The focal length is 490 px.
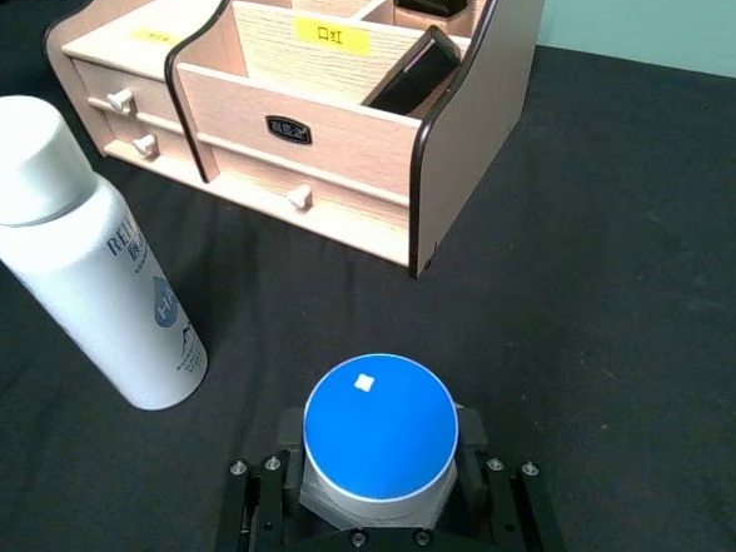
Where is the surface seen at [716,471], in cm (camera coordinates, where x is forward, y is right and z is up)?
(20.8, 14.6, -8.2)

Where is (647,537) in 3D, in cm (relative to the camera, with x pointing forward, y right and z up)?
(19.3, 10.9, -10.2)

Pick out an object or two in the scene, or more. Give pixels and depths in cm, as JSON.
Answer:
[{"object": "facial cleanser", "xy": [98, 272], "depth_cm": 17.0}, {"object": "watermelon frost", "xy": [379, 428], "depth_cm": 14.4}]

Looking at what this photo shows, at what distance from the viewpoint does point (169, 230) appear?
323 millimetres

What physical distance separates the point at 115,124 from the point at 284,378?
0.254 m

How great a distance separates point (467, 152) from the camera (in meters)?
0.283

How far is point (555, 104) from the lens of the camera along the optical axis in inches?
15.54

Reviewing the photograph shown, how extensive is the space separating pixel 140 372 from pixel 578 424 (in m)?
0.197

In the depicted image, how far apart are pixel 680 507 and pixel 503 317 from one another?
0.110 m

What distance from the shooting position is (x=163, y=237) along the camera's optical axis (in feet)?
1.049

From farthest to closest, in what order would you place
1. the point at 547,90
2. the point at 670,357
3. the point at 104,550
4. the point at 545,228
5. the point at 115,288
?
the point at 547,90
the point at 545,228
the point at 670,357
the point at 104,550
the point at 115,288

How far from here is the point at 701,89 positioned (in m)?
0.397

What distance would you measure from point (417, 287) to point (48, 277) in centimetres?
18.0

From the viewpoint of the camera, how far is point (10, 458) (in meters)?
0.226

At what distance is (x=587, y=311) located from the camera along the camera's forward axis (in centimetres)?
26.4

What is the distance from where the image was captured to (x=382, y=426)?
144 millimetres

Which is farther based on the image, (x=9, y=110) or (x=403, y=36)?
(x=403, y=36)

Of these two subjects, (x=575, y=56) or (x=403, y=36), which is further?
(x=575, y=56)
